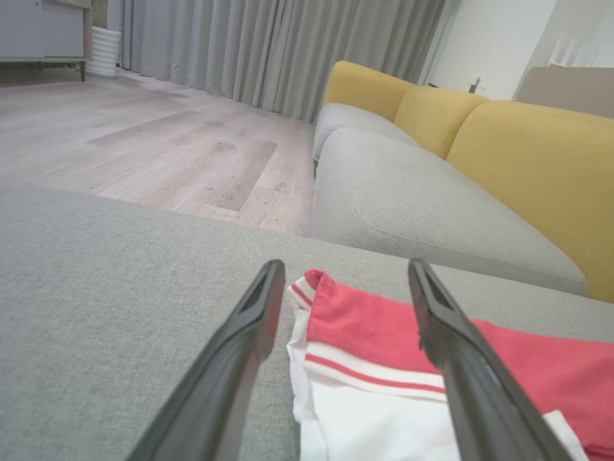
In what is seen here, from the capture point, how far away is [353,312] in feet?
0.631

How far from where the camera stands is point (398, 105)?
2.526 metres

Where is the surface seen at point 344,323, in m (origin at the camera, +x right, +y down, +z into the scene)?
(0.022, 0.055, 0.182)

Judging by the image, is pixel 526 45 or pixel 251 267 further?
pixel 526 45

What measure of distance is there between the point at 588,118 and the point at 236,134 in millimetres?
1924

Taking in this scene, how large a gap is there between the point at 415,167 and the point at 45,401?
921 millimetres

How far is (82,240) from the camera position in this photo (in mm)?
268

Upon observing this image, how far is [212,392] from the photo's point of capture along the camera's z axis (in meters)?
0.062

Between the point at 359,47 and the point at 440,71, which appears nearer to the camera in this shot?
the point at 440,71

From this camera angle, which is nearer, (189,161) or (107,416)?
(107,416)

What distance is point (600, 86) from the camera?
1051 millimetres

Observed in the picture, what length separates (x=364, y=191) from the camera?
67.2 centimetres

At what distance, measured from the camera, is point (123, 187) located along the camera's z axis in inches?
45.46

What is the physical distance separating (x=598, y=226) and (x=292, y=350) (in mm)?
822

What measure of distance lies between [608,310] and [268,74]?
11.530 feet

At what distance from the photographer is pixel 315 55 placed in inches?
127.30

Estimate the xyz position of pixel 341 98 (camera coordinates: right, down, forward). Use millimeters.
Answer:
(285, -1082, 2595)

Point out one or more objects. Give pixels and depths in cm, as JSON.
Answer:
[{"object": "pale wood-plank floor", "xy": [126, 141], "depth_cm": 157.0}]
